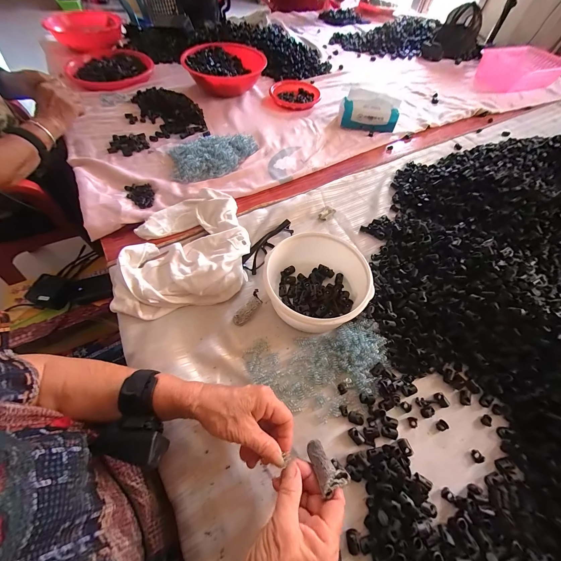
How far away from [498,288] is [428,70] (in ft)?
3.86

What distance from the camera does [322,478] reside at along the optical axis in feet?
0.87

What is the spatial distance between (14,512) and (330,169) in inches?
28.44

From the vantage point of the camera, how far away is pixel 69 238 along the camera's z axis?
824mm

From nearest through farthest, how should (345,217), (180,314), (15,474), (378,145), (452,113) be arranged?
(15,474) → (180,314) → (345,217) → (378,145) → (452,113)

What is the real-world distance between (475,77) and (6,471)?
1.56 metres

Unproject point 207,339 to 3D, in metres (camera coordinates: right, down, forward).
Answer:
(-0.115, 0.094, 0.400)

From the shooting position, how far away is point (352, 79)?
1025 mm

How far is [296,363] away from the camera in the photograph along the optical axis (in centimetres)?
38.3

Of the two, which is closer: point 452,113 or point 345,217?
point 345,217

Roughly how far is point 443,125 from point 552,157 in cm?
29.1

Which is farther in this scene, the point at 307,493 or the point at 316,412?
the point at 316,412

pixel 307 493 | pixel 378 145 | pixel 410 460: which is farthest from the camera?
pixel 378 145

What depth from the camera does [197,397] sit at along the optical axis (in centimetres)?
27.2

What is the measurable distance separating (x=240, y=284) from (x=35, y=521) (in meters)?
0.32

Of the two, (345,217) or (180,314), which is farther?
(345,217)

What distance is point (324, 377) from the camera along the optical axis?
1.204 ft

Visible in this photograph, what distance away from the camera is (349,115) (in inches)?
28.76

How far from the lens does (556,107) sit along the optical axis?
885 mm

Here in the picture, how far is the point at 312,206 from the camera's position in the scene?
0.56 meters

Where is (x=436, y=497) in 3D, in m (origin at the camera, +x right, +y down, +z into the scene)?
(0.190, 0.264, 0.309)

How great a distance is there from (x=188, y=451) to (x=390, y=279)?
0.40 meters

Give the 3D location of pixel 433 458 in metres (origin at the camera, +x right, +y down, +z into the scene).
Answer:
(0.198, 0.232, 0.329)
